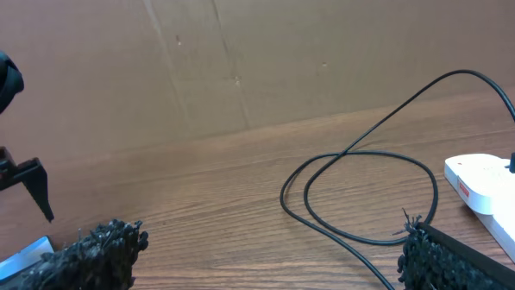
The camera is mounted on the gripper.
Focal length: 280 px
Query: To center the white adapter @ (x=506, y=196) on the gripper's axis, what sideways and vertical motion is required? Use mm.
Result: 214 millimeters to the right, then 87 millimeters down
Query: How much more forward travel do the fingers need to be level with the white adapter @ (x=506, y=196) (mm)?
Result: 138 millimeters
